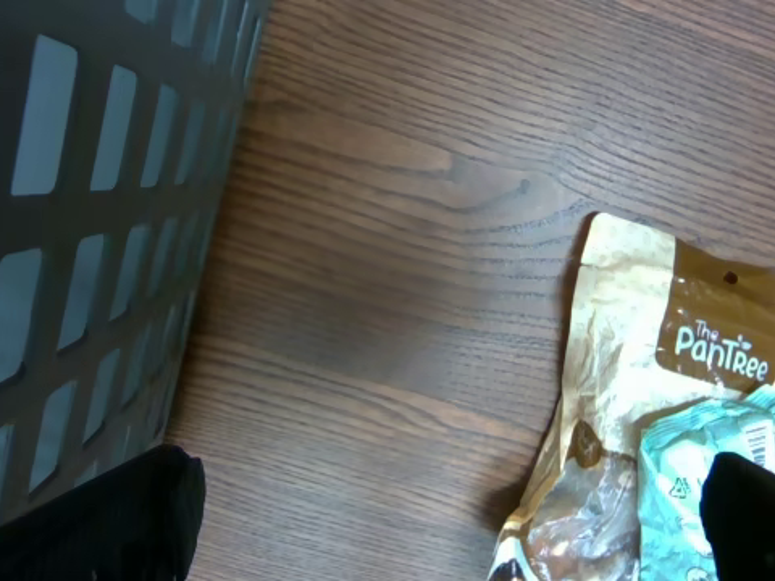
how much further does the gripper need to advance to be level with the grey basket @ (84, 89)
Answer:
About 0.041 metres, forward only.
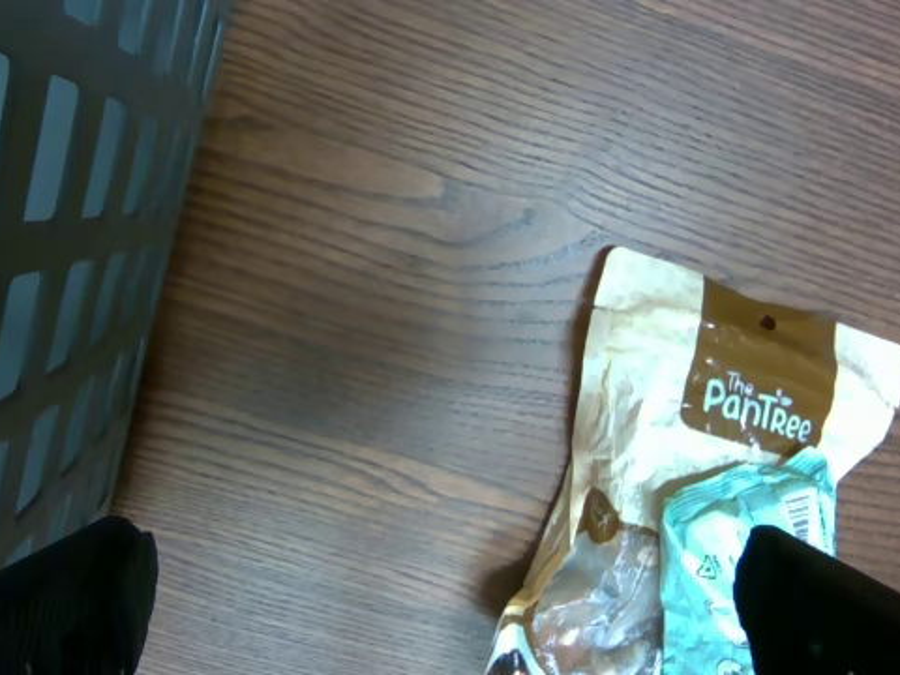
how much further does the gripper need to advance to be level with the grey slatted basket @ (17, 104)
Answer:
About 0.047 metres, forward only.
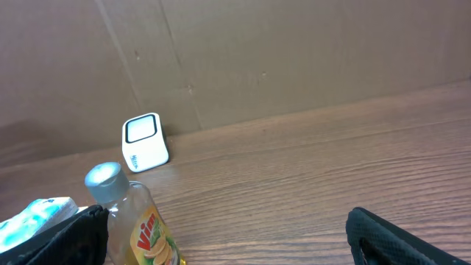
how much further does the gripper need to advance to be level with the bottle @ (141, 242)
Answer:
About 0.086 metres, forward only.
